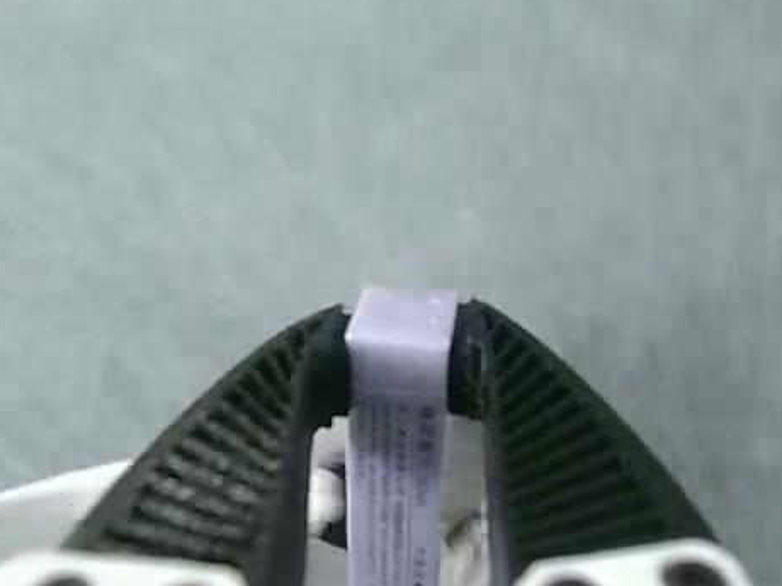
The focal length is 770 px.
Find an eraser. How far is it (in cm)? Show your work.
Pixel: (400, 473)
Opposite edges: (348, 449), (443, 455)
Apparent size = sqrt((443 - 348)^2 + (455 - 449)^2) = 95 px
True size: about 1.7 cm
Distance = focal length * true size / apparent size = 770 * 1.7 / 95 = 13.8 cm
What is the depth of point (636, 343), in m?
0.345
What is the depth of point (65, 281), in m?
0.486
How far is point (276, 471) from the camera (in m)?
0.095
